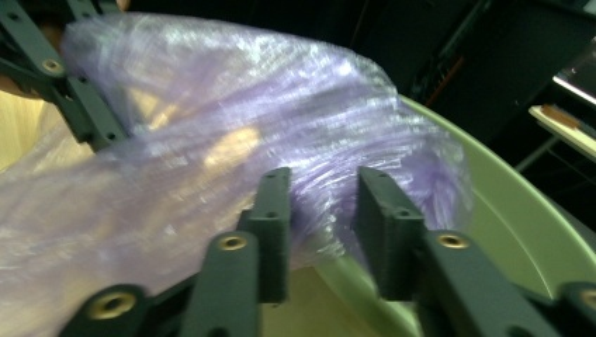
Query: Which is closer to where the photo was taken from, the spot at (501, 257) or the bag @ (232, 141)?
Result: The bag @ (232, 141) is nearer.
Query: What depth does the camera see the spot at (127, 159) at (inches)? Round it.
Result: I'd say 4 in.
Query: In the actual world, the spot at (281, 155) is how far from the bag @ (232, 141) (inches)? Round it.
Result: My estimate is 1 in.
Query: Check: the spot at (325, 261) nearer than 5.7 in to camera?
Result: yep
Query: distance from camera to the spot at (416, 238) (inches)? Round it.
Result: It's 3 in away.
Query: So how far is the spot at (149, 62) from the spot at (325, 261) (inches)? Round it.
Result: About 5 in, straight-line.
